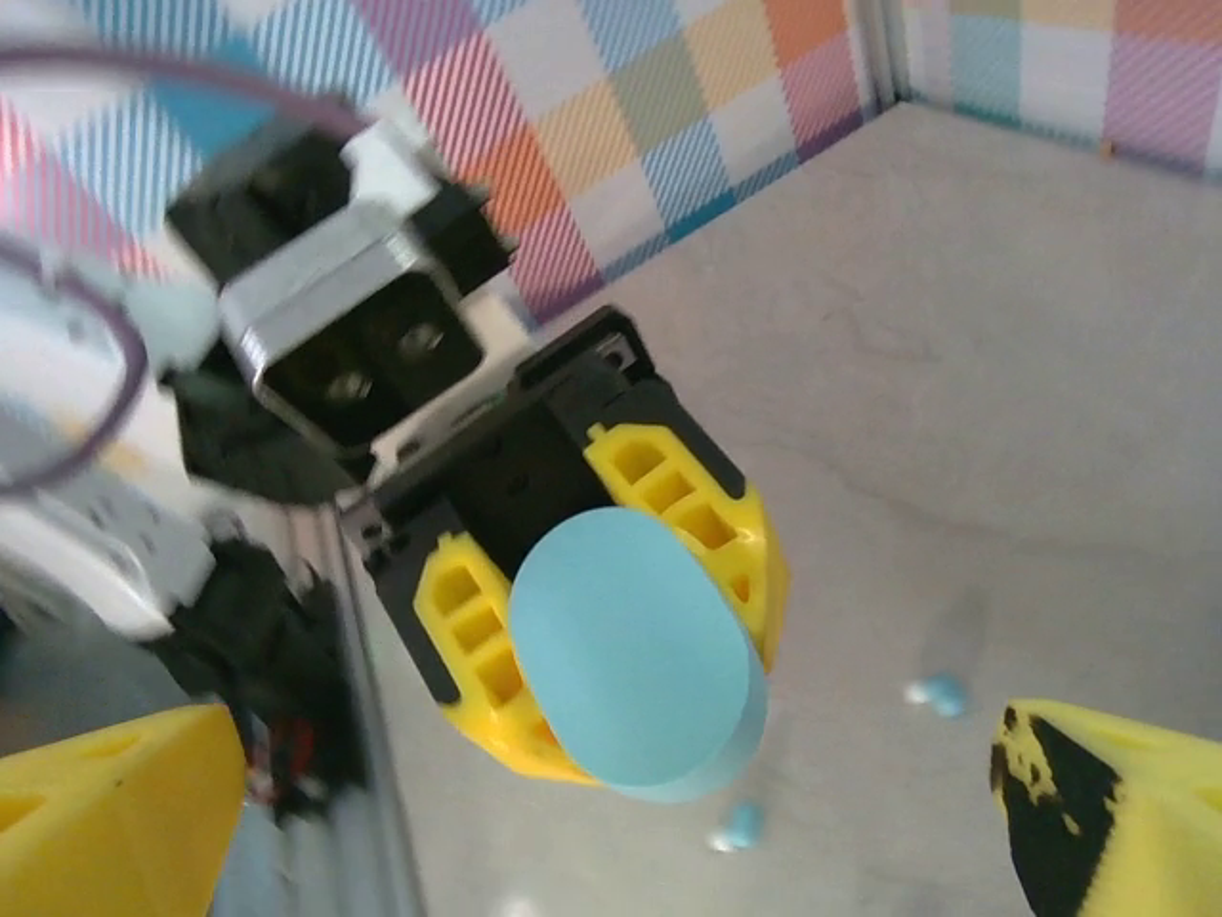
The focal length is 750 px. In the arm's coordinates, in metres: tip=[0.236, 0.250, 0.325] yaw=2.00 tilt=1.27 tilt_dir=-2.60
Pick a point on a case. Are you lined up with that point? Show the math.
Case: at (631, 640)
Going straight down, the gripper lands: below the picture
Error right in the picture ≈ -0.007 m
Error up in the picture ≈ 0.034 m
Picture right, in the arm's axes = (cos(yaw), sin(yaw)) = (cos(2.00), sin(2.00)) = (-0.416, 0.909)
Picture up, in the arm's axes = (-sin(yaw), cos(yaw)) = (-0.909, -0.416)
Move = error right × picture right + error up × picture up = -0.007 × (-0.416, 0.909) + 0.034 × (-0.909, -0.416) = (-0.028, -0.021) m
Target = tip + move = (0.236, 0.250) + (-0.028, -0.021) = (0.208, 0.229) m
Distance to move = √((-0.028)² + (-0.021)²) = 0.035 m
Lined up (within 0.02 m)? 0.035 ≥ 0.02, so no
